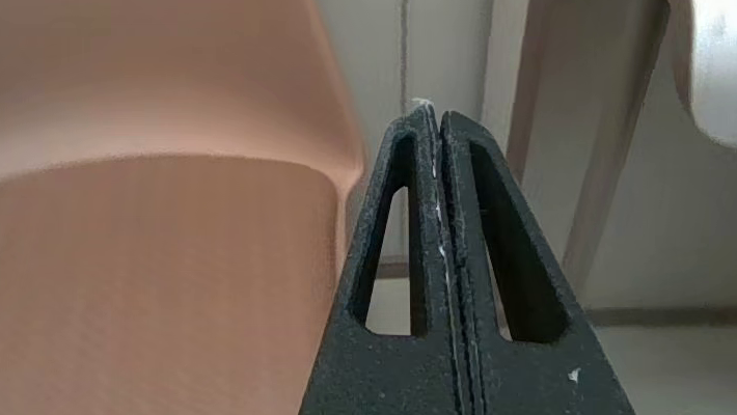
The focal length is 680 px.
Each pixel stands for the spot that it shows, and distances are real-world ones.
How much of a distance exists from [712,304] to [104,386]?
831mm

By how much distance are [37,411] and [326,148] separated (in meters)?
0.32

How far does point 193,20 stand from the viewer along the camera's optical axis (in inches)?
23.25

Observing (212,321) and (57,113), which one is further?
(57,113)

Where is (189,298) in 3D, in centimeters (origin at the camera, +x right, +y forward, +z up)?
(-14.5, 55.6, -7.3)

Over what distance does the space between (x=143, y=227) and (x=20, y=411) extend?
0.17 meters

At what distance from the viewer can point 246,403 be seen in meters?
0.50

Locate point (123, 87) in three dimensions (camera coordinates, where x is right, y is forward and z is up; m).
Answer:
(-0.235, 0.642, 0.115)

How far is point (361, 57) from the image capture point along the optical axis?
700mm

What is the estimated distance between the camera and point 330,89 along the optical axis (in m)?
0.62

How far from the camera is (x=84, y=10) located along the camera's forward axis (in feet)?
1.93

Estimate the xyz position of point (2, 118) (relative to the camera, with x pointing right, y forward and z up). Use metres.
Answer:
(-0.348, 0.641, 0.085)

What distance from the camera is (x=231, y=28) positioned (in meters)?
0.59

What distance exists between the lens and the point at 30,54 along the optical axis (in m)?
0.61

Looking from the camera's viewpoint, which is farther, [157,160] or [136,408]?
[157,160]

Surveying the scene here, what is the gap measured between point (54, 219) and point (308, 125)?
24.5 cm

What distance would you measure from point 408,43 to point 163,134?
0.26 metres

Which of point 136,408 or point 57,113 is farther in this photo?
point 57,113

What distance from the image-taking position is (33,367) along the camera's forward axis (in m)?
0.53

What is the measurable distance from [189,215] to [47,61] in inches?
7.68

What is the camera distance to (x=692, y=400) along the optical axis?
87.4cm
